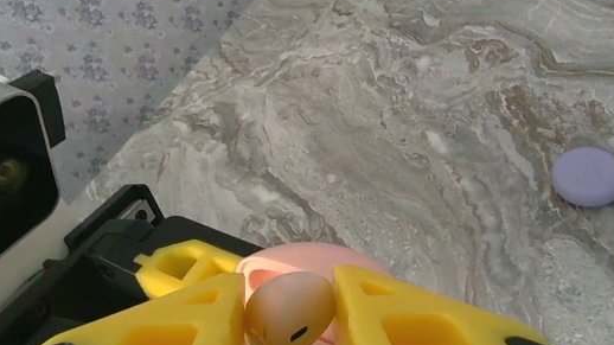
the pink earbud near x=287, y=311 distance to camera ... 8.5 cm
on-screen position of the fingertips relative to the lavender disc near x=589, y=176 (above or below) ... below
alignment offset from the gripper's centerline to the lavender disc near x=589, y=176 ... right: 23.8 cm, then down: 12.3 cm
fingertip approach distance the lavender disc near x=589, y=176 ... 23.2 cm
